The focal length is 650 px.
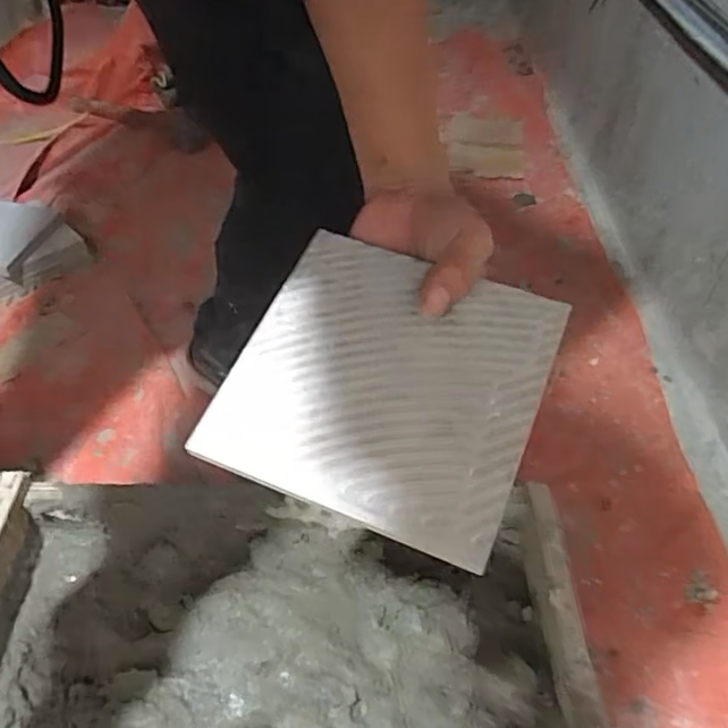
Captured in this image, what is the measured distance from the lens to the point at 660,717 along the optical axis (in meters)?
0.582

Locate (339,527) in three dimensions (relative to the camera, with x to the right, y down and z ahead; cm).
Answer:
(-2.4, 16.4, 64.6)

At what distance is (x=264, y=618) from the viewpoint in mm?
561

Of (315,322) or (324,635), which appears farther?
(324,635)

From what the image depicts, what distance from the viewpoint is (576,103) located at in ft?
4.030

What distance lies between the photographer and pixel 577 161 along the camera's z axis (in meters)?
1.201

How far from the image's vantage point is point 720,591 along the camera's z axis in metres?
0.653

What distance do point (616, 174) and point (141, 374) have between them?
80.4cm

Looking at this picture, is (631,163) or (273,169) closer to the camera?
(273,169)

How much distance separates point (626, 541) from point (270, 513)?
0.395m

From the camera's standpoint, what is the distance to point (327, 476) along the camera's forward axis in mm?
297

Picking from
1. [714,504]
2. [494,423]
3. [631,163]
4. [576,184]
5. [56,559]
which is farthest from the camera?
[576,184]

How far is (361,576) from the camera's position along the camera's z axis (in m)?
0.603

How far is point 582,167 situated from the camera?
117.9 centimetres

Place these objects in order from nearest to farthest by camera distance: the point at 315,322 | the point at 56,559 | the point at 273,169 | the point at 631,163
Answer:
the point at 315,322
the point at 273,169
the point at 56,559
the point at 631,163

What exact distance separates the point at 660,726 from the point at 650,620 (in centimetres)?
9.0

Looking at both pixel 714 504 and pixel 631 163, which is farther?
pixel 631 163

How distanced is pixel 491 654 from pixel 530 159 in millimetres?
1036

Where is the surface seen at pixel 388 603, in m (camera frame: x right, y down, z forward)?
(0.021, 0.209, 0.561)

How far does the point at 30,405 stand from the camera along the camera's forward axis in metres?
0.810

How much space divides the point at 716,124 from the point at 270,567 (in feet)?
2.447

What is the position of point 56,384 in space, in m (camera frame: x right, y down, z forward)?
(-0.399, 0.027, 0.835)

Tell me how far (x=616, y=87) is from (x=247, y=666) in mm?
1056
